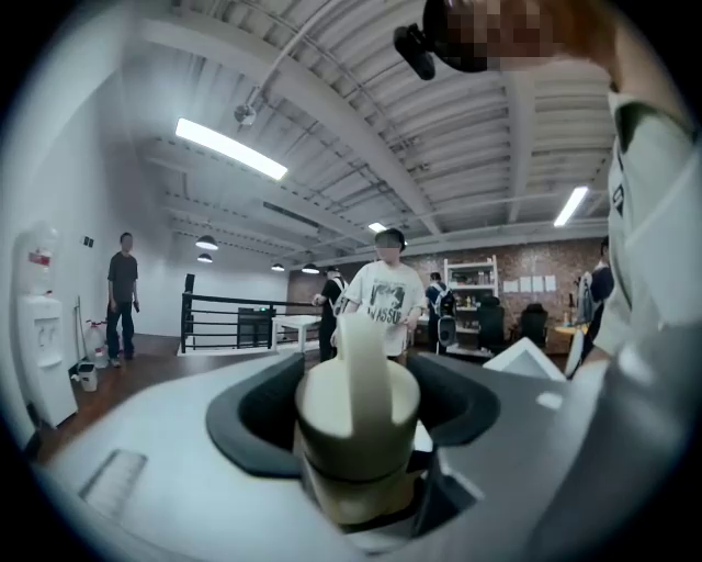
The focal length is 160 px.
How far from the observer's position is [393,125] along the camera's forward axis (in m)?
1.39

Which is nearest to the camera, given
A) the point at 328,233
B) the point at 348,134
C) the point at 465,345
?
the point at 348,134

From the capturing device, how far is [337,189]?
8.602ft

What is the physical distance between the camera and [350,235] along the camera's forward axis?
12.343 ft

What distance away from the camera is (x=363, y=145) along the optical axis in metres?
1.42

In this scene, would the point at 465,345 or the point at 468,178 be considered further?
the point at 465,345

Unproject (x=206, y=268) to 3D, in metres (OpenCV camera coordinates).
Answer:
(-4.774, -0.266, 4.423)

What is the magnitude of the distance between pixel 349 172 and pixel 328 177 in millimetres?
340

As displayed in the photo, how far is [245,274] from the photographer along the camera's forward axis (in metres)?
5.39

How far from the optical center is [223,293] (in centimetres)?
487.3

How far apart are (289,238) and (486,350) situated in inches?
209.56

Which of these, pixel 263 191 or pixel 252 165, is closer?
pixel 252 165

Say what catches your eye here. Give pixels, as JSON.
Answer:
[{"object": "lid", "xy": [357, 401]}, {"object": "cream strap", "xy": [361, 352]}]

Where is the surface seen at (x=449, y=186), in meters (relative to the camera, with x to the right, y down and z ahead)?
(1.544, -1.437, 2.214)

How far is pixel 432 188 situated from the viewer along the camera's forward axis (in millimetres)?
2343

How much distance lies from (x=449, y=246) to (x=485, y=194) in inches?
58.52

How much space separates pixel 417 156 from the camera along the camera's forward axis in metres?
1.77

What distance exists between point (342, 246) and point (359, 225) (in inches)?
41.58
